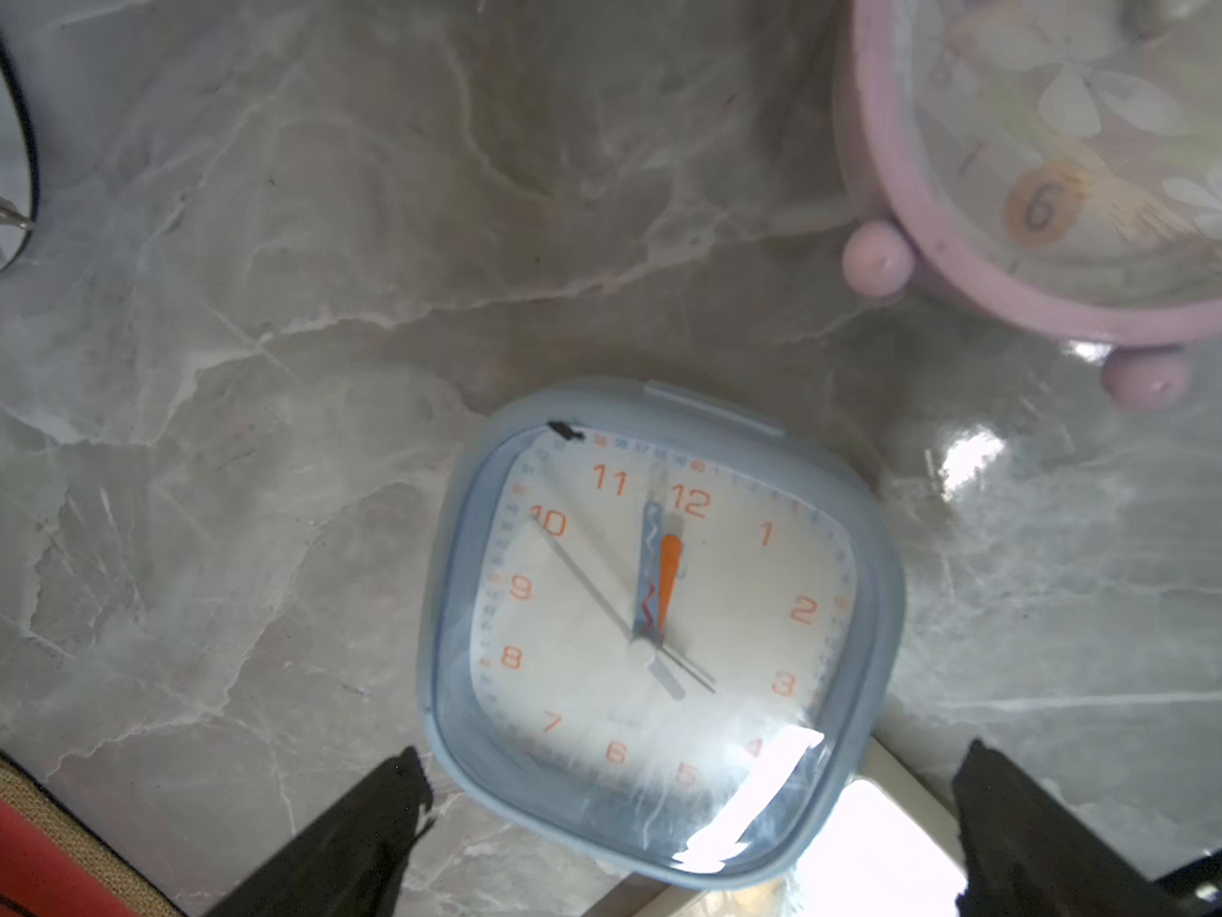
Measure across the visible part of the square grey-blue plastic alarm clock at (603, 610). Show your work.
True size: about 9.3 cm
Endpoints: (434, 552), (879, 705)
Size in pixels = sqrt((879 - 434)^2 + (705 - 552)^2) = 471 px
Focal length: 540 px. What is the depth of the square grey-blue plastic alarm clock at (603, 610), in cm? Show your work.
Distance = focal length * true size / size in pixels = 540 * 9.3 / 471 = 10.7 cm
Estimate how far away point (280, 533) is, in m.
0.170
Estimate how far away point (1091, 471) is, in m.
0.117
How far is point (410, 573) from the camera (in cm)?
16.5
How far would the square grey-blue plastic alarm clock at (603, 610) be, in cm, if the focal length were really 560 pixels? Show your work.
Distance = focal length * true size / size in pixels = 560 * 9.3 / 471 = 11.1 cm
